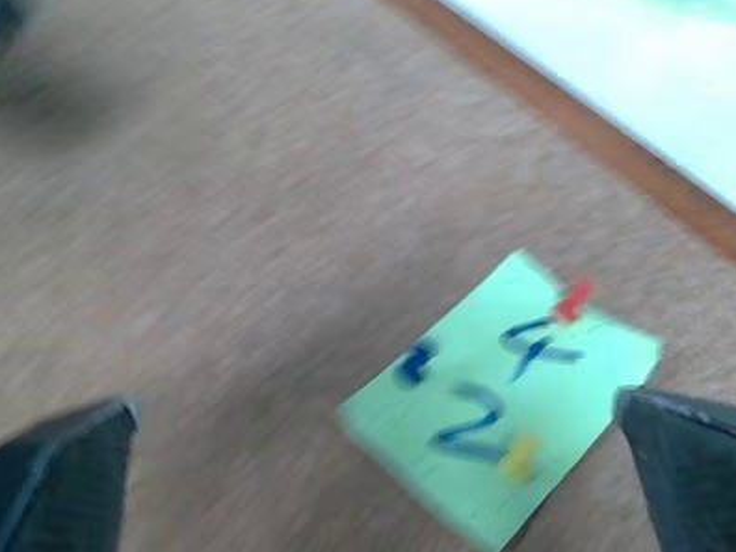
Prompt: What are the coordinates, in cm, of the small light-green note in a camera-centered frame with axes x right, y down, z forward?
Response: (5.1, 0.7, 19.0)

